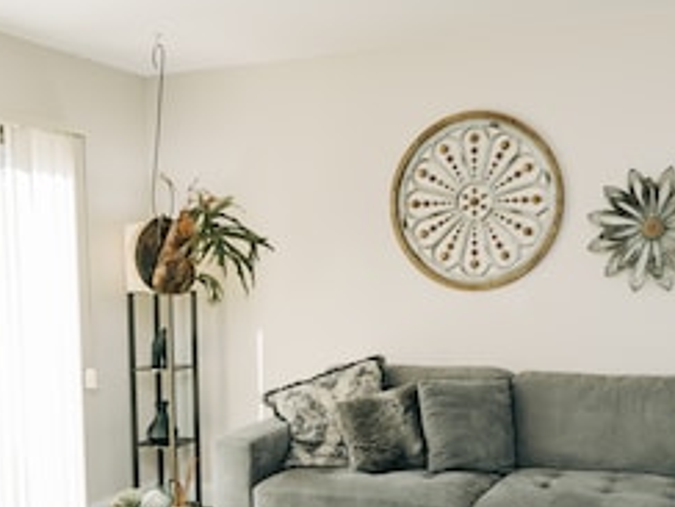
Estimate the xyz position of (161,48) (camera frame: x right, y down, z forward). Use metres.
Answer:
(-0.88, -1.01, 4.66)

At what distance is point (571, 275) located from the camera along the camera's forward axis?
4310mm

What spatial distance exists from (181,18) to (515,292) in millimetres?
2015

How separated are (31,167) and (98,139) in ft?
1.89

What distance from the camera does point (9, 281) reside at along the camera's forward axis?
422 centimetres

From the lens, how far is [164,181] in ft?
17.3

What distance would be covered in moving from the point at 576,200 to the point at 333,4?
57.2 inches

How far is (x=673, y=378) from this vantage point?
391 cm

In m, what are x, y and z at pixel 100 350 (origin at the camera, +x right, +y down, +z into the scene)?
(-1.26, 0.53, 4.79)

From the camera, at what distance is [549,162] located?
14.3 ft

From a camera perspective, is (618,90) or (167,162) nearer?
(618,90)

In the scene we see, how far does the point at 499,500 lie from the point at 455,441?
483mm

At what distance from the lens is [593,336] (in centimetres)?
426

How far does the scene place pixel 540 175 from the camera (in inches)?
172

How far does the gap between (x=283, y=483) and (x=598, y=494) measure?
134 centimetres

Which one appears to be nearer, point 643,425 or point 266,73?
point 643,425

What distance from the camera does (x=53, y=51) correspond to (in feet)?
15.2

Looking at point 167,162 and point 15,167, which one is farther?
point 167,162

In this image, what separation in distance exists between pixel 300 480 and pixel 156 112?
96.7 inches

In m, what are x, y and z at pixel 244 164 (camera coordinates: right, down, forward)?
(-0.51, -0.48, 5.08)

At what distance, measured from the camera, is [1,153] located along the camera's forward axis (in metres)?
4.20
